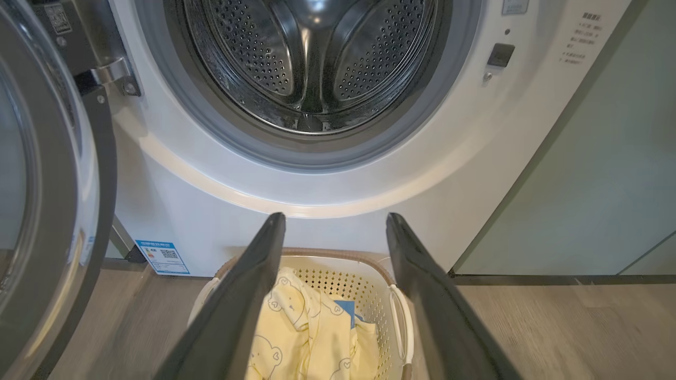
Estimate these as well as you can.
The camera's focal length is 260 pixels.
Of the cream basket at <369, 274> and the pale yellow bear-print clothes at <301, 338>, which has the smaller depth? the pale yellow bear-print clothes
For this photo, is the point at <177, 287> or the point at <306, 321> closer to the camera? the point at <306, 321>
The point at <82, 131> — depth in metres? 0.150 meters
